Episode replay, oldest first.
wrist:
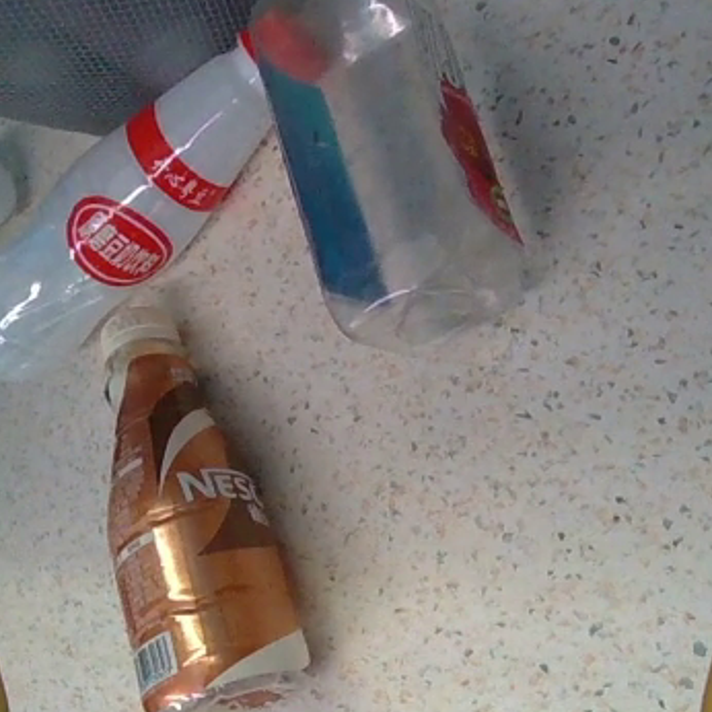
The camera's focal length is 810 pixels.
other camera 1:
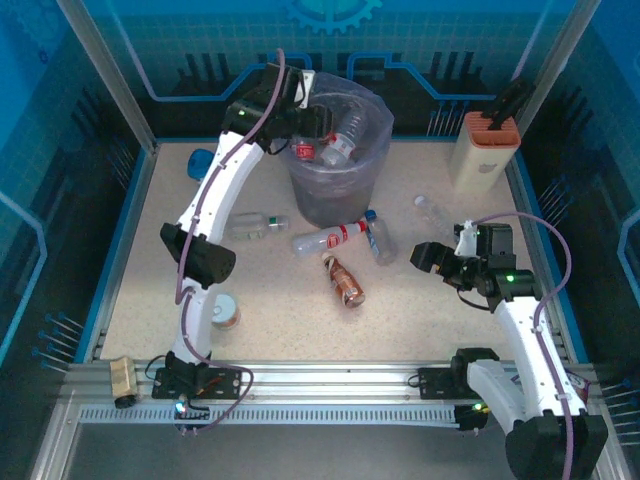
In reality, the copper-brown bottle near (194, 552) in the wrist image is 5.4 centimetres wide.
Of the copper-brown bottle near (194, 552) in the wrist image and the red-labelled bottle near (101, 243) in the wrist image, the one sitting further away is the red-labelled bottle.
